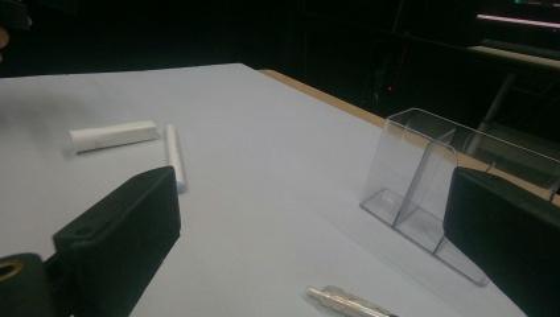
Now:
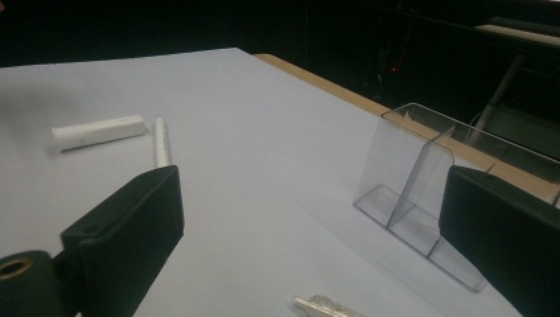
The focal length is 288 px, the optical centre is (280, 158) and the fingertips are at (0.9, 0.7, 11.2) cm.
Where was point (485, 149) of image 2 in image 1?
[481, 159]
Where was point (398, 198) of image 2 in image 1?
[402, 200]
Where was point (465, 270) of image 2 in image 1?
[470, 266]
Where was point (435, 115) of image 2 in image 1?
[436, 119]
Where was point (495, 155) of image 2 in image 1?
[491, 164]
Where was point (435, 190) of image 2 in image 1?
[436, 194]
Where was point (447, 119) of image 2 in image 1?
[447, 122]
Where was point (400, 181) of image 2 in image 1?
[403, 185]
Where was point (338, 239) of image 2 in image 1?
[347, 237]
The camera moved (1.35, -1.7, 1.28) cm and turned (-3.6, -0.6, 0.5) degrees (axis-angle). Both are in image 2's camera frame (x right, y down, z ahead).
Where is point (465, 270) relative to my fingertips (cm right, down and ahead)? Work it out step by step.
Same point in image 1: (470, 266)
Lens distortion: small
Without the rotation = (470, 266) rotated by (3.6, 0.6, -0.5) degrees = (471, 245)
Disparity in y = 245 - 270 = -25 px
Pixels from centre = 245 - 158 = 87 px
Depth = (focal length * move down - pixels from centre * move ahead) / disparity = (288 * (-1.7) - 87 * 1.28) / (-25) = (-489.6 - 111.36) / (-25) = -600.96 / (-25) = 24.0 cm
Right of the camera ≈ 15.6 cm
Down from the camera ≈ 9.4 cm
Offset = (right, down, depth) - fingertips = (15.6, 9.4, 24.0) - (0.9, 0.7, 11.2) = (14.7, 8.7, 12.8) cm
Between the fingers? no
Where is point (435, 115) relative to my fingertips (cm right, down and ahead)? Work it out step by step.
Same point in image 1: (436, 119)
Lens distortion: small
Without the rotation = (436, 119) rotated by (3.6, 0.6, -0.5) degrees = (441, 99)
Disparity in y = 99 - 115 = -16 px
Pixels from centre = 99 - 158 = -59 px
Depth = (focal length * move down - pixels from centre * move ahead) / disparity = (288 * (-1.7) - (-59) * 1.28) / (-16) = (-489.6 - (-75.52)) / (-16) = -414.08 / (-16) = 25.9 cm
Right of the camera ≈ 14.1 cm
Down from the camera ≈ -3.9 cm
Offset = (right, down, depth) - fingertips = (14.1, -3.9, 25.9) - (0.9, 0.7, 11.2) = (13.2, -4.6, 14.7) cm
Between the fingers? no
